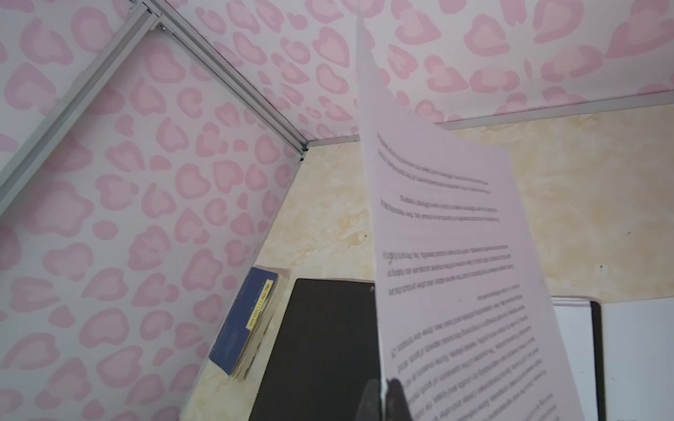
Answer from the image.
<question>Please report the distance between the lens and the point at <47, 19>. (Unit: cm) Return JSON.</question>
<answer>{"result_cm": 59.0}</answer>
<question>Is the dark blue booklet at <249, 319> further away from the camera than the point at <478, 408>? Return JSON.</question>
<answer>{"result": true}</answer>
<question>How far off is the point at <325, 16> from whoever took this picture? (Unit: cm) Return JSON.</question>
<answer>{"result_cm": 53.1}</answer>
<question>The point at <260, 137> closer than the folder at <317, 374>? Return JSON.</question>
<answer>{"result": false}</answer>
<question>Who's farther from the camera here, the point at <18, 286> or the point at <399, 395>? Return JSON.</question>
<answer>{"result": "point at <18, 286>"}</answer>
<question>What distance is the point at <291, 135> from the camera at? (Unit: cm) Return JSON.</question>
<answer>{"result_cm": 87.8}</answer>
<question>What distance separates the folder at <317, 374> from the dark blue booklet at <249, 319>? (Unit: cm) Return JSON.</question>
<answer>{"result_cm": 19.9}</answer>
